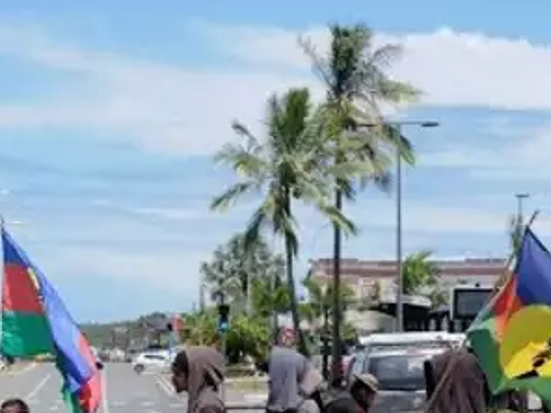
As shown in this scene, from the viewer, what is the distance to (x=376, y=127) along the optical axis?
162 ft

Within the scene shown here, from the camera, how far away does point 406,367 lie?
92.2 feet

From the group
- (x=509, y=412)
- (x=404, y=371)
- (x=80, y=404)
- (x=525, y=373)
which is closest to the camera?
(x=525, y=373)

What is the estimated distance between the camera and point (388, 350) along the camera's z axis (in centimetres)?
2868

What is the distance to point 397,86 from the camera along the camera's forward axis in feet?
159

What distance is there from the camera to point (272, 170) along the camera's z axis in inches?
2023

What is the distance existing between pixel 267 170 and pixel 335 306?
201 inches

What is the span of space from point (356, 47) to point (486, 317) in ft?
118

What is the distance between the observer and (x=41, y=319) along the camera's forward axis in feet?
45.9

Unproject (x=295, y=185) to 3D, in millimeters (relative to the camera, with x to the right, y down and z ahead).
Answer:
(501, -549, 51241)

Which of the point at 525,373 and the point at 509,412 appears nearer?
the point at 525,373

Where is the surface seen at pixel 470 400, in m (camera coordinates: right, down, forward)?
(1.25, 1.25, 12.80)

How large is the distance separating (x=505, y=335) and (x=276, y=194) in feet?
131

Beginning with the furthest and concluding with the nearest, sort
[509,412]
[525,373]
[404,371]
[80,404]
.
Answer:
[509,412], [404,371], [80,404], [525,373]

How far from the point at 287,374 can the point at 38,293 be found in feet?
6.31

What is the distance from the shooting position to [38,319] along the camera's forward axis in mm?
14023

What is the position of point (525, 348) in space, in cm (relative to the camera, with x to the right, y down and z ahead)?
(143, 81, 1143)

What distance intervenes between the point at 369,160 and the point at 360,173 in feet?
1.39

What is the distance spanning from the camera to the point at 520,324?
37.7 ft

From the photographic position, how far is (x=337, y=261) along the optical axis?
5014cm

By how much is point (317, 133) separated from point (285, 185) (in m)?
1.98

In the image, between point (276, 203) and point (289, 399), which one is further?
point (276, 203)
